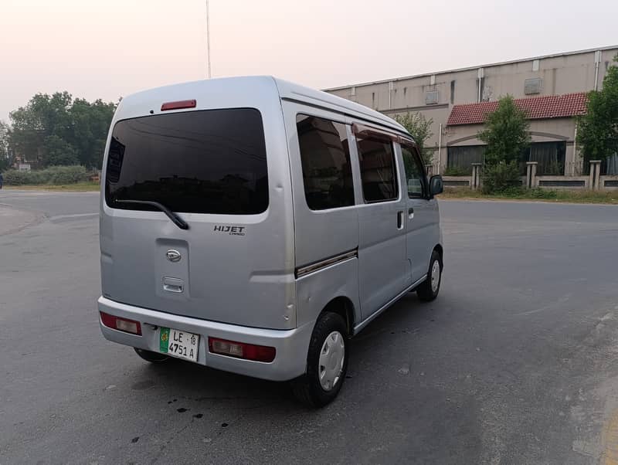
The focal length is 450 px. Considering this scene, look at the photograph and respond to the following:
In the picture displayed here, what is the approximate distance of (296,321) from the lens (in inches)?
112

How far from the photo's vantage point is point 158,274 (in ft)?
10.1

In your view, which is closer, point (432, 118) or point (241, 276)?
point (241, 276)

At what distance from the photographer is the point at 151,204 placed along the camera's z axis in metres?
3.08

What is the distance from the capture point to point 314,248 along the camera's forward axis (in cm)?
296

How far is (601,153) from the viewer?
2931 centimetres

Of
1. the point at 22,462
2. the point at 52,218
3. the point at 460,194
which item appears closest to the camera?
the point at 22,462

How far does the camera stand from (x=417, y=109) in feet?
125

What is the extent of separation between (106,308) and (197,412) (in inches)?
40.6

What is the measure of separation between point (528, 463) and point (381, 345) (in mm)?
1980

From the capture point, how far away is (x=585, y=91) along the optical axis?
108 feet

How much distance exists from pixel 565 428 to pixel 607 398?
67cm

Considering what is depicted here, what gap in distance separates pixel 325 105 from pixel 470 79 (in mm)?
37883

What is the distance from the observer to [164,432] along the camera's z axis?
9.68 feet

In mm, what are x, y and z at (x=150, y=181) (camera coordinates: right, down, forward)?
(-1102, -357, 3148)

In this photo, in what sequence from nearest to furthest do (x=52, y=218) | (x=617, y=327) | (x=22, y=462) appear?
(x=22, y=462), (x=617, y=327), (x=52, y=218)

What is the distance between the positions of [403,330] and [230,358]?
2585 mm

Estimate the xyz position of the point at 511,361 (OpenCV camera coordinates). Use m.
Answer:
(1.82, 1.16, 4.10)

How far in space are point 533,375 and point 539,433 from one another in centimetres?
97

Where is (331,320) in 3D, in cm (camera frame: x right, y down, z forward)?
(16, 63, 324)

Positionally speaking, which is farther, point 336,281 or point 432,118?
point 432,118

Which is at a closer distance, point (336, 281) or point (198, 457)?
point (198, 457)

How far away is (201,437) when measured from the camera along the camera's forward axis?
2.88 m
